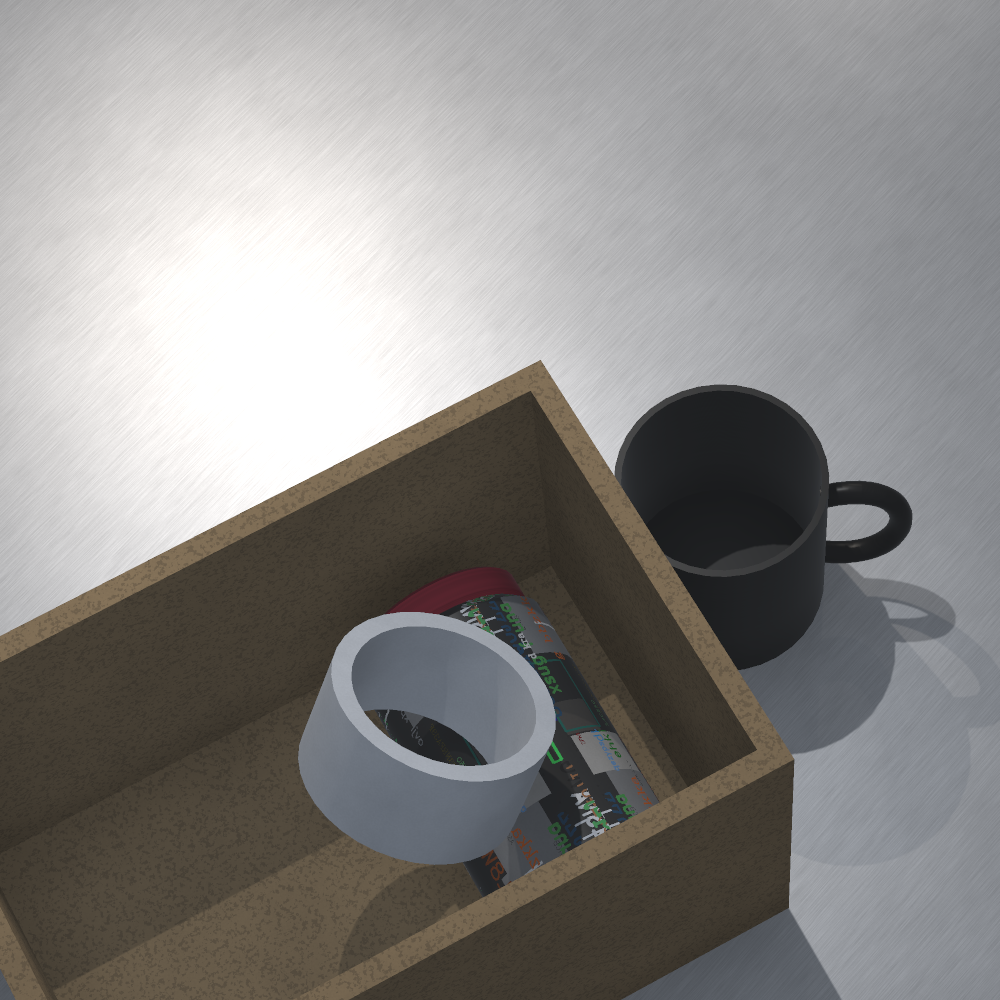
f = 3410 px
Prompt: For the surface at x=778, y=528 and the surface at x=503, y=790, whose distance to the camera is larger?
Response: The surface at x=778, y=528.

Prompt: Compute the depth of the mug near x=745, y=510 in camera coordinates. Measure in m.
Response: 1.53 m.

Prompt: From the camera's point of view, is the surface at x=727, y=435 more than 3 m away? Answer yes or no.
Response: No.

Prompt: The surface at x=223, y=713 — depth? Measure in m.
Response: 1.48 m.

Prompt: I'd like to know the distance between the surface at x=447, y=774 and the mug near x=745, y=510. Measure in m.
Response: 0.28 m.

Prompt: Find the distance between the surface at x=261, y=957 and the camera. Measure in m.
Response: 1.45 m.

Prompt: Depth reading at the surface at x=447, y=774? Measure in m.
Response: 1.30 m.

